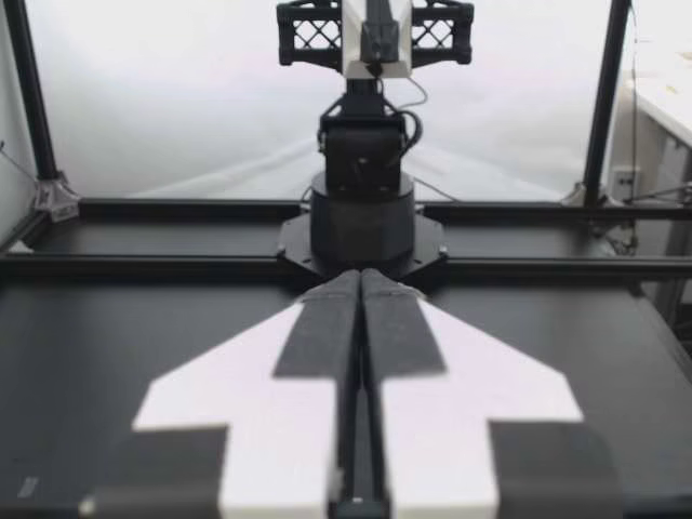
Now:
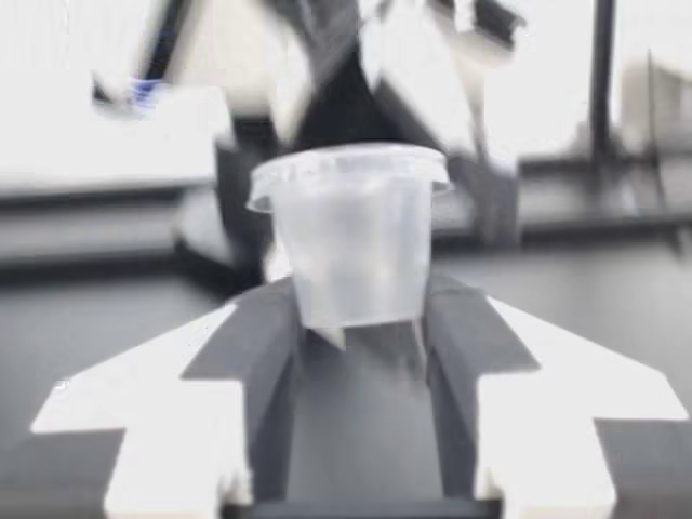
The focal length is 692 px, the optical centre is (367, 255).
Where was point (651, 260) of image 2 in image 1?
[614, 301]
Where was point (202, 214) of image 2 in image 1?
[294, 230]
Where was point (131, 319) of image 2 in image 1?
[251, 307]
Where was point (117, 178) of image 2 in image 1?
[205, 177]
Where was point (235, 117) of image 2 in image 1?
[328, 164]
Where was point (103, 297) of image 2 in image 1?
[227, 288]
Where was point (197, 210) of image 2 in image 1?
[290, 225]
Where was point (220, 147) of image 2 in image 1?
[316, 186]
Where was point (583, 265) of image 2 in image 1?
[567, 300]
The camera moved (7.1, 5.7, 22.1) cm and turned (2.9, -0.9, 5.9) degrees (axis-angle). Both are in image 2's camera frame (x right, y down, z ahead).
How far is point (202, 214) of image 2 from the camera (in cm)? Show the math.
Match in image 1: (294, 230)
Lens distortion: small
Corrected for the turn = (294, 230) rotated by (-2.9, 0.9, -5.9) degrees = (305, 272)
Disparity in x = 305 − 202 = 103 px
Pixels from centre = 305 − 367 = -62 px
Depth = (focal length × move right − pixels from centre × move ahead) ÷ disparity = (692 × 7.1 − (-62) × 22.1) ÷ 103 = (4913.2 − (-1370.2)) ÷ 103 = 6283.4 ÷ 103 = 61.0 cm
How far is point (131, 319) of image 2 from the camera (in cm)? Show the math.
Match in image 1: (251, 307)
Lens distortion: small
Corrected for the turn = (251, 307) rotated by (-2.9, 0.9, -5.9) degrees = (269, 353)
Disparity in x = 269 − 131 = 138 px
Pixels from centre = 269 − 367 = -98 px
Depth = (focal length × move right − pixels from centre × move ahead) ÷ disparity = (692 × 7.1 − (-98) × 22.1) ÷ 138 = (4913.2 − (-2165.8)) ÷ 138 = 7079 ÷ 138 = 51.3 cm
